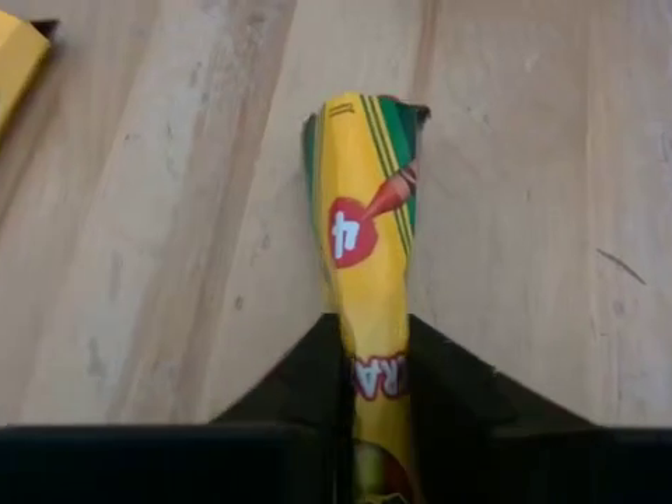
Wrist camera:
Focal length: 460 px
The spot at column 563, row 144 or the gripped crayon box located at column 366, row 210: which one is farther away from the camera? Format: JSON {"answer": "spot at column 563, row 144"}
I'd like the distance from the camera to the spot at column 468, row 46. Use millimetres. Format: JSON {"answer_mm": 142}
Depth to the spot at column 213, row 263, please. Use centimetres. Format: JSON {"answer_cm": 12.5}
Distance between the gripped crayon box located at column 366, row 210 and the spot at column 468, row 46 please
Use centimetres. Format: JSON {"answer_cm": 8.0}
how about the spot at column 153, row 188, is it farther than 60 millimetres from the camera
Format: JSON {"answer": true}
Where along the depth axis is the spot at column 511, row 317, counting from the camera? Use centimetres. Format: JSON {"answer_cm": 11.8}
